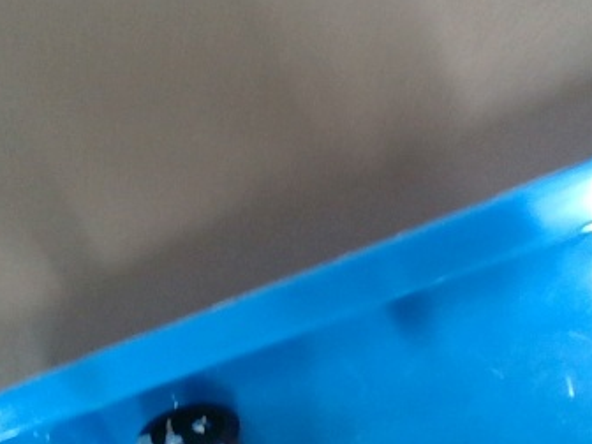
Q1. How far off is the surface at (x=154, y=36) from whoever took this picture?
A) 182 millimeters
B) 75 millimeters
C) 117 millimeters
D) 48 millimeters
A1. A

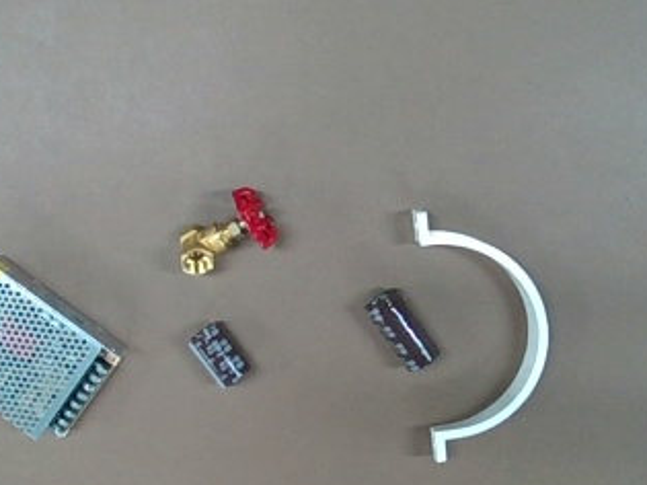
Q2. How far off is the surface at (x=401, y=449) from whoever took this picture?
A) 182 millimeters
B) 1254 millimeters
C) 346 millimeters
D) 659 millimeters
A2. D

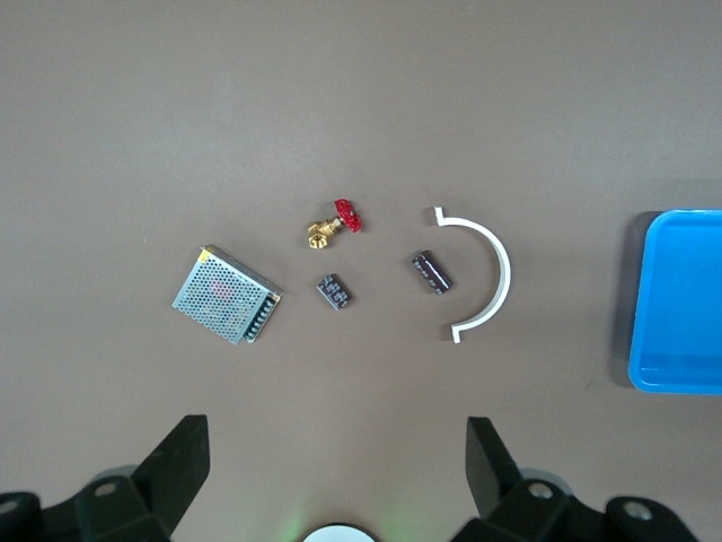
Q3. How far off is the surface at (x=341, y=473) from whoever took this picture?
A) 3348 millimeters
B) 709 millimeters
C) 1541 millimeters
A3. B

